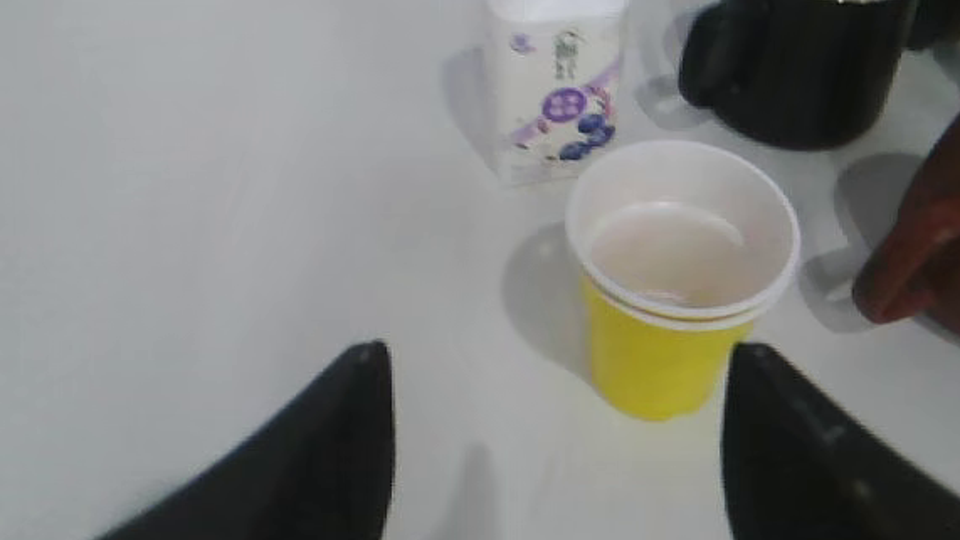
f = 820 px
### Estimate the camera's range to the yellow cup at (x=659, y=350).
A) 25.4 centimetres
B) 48.0 centimetres
C) 90.9 centimetres
A) 25.4 centimetres

### How wide is the yellow cup at (x=659, y=350), for grasping purposes?
A) 3.0 centimetres
B) 6.5 centimetres
B) 6.5 centimetres

